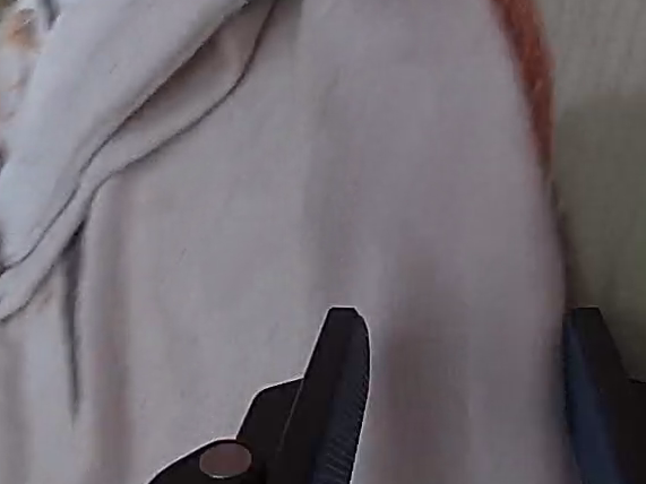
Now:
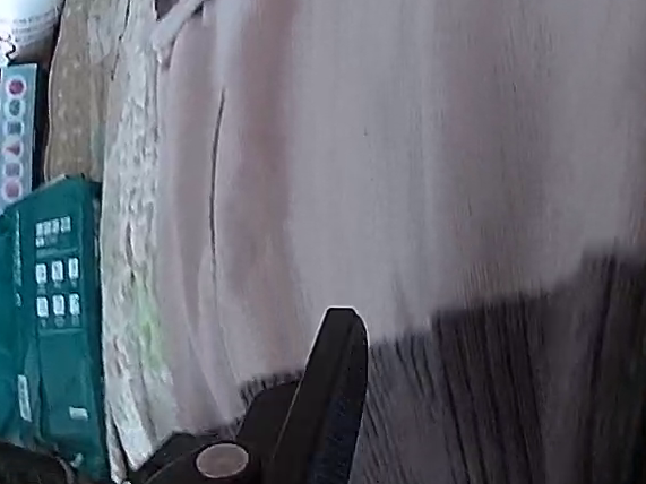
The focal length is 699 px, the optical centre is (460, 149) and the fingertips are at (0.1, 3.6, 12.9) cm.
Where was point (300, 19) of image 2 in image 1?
[130, 460]
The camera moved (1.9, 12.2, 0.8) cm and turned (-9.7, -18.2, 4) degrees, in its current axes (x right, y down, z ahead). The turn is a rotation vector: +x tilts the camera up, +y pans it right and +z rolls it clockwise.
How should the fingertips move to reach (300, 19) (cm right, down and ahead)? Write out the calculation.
Same point in image 1: (130, 460)
Lens distortion: too large to triangulate
Estimated depth ≈ 23.0 cm
Right of the camera ≈ -5.4 cm
Down from the camera ≈ -4.4 cm
From the fingertips = (right, down, depth) - fingertips = (-5.4, -4.4, 23.0) - (0.1, 3.6, 12.9) = (-5.5, -8.0, 10.1) cm
Would closing now pinch that exact spot? no
